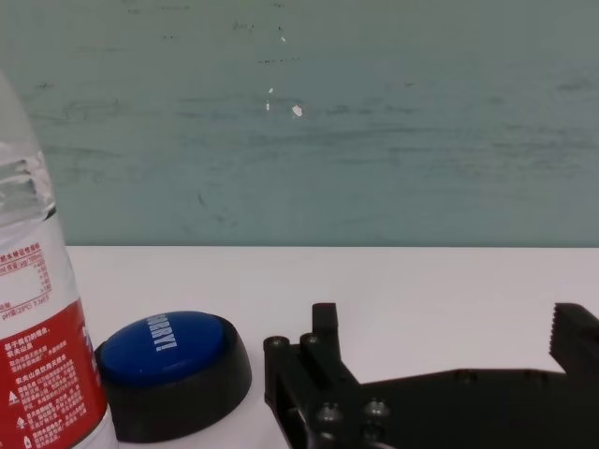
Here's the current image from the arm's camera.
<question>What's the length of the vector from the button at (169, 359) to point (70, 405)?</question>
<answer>2.5in</answer>
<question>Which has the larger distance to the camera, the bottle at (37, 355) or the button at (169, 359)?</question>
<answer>The button</answer>
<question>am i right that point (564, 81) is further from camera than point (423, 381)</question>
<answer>Yes</answer>
